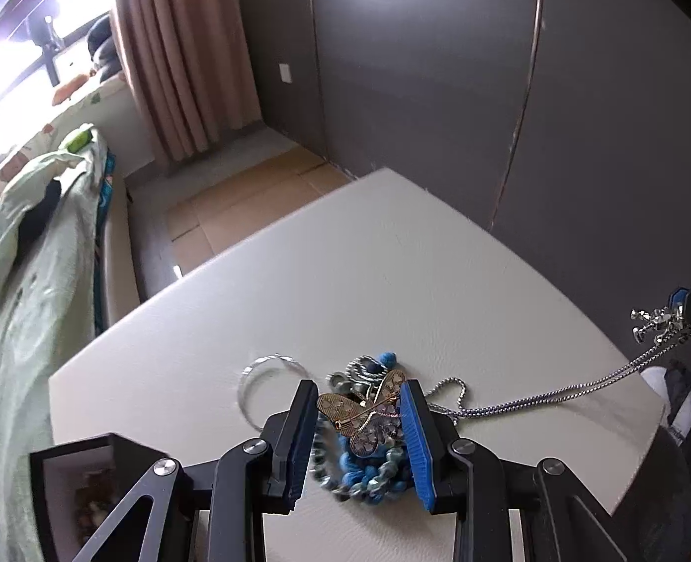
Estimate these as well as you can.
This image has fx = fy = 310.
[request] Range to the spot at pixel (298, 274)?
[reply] Its depth is about 0.240 m.
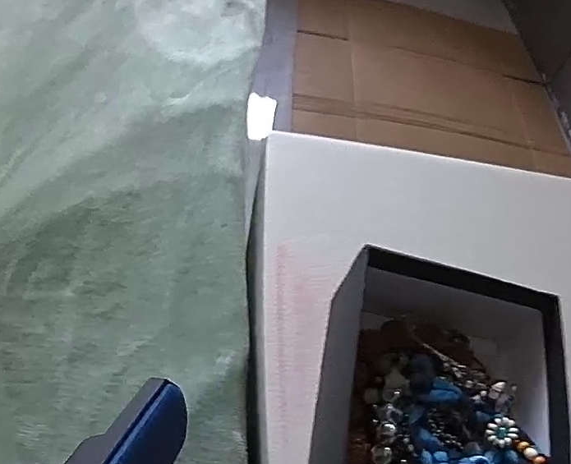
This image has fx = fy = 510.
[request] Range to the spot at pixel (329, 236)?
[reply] Its depth is about 0.287 m.
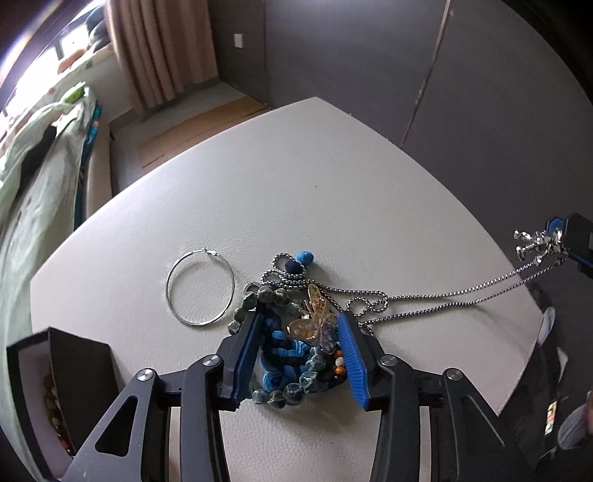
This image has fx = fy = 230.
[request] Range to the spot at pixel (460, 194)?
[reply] Its depth is about 0.457 m.
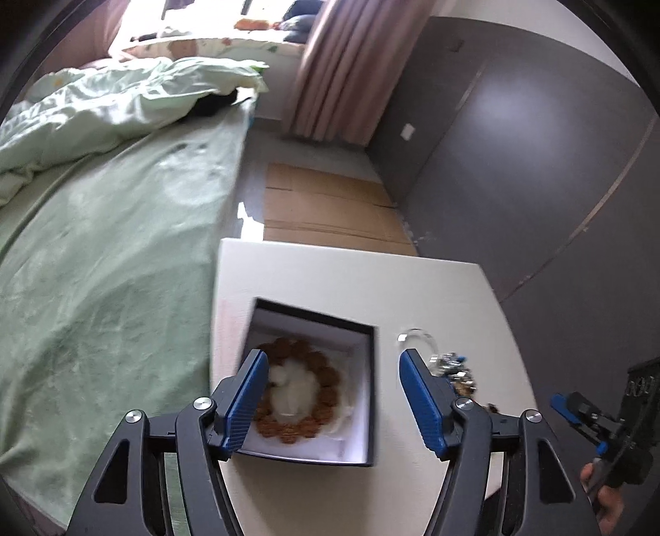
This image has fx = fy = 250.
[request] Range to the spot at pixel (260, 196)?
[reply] Its depth is about 1.032 m.
